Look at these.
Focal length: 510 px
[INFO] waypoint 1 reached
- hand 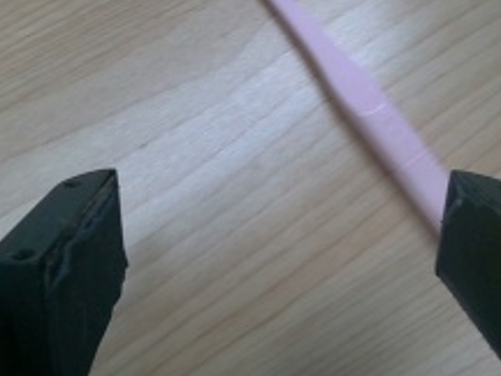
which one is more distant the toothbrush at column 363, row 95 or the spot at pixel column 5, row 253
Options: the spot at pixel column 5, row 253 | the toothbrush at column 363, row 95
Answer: the toothbrush at column 363, row 95
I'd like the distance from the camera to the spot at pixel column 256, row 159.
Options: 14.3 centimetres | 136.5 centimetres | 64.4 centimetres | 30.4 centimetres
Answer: 14.3 centimetres
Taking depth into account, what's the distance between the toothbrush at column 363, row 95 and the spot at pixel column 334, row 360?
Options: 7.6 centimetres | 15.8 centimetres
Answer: 7.6 centimetres
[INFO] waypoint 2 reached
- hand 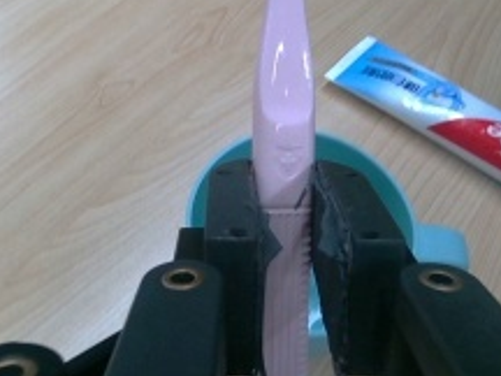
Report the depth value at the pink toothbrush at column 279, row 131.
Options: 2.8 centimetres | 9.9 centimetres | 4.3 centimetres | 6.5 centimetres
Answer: 9.9 centimetres
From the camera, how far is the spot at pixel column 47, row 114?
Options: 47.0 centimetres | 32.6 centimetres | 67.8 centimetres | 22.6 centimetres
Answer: 32.6 centimetres
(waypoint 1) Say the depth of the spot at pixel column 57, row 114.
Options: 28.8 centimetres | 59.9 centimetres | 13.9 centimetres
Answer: 13.9 centimetres
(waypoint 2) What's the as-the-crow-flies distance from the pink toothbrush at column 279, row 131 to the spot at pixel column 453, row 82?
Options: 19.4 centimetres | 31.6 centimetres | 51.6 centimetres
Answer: 31.6 centimetres
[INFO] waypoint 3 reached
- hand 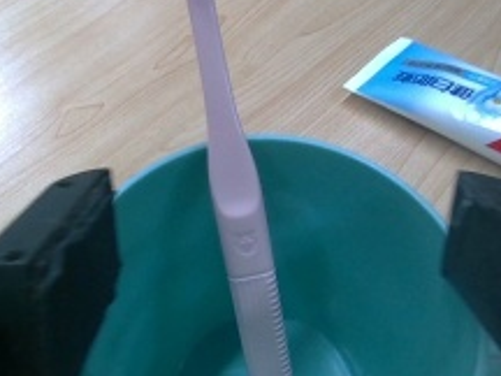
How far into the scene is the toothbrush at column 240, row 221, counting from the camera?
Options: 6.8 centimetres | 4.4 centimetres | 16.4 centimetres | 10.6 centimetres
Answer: 10.6 centimetres
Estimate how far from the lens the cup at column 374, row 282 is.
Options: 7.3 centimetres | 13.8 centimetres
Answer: 13.8 centimetres
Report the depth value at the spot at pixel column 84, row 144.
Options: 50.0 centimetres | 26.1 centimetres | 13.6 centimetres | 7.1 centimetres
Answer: 26.1 centimetres
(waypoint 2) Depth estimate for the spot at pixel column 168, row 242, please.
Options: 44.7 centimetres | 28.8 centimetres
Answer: 28.8 centimetres
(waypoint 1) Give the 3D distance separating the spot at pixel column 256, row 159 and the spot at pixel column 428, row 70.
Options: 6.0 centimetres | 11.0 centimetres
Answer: 6.0 centimetres
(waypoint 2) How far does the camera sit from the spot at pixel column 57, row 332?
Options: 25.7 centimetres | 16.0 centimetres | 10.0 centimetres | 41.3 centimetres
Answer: 25.7 centimetres
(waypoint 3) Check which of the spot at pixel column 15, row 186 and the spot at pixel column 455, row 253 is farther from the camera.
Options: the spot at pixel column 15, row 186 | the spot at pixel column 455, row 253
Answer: the spot at pixel column 15, row 186
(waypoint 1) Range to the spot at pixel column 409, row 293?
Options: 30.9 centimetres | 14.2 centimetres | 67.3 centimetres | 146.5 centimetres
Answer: 14.2 centimetres
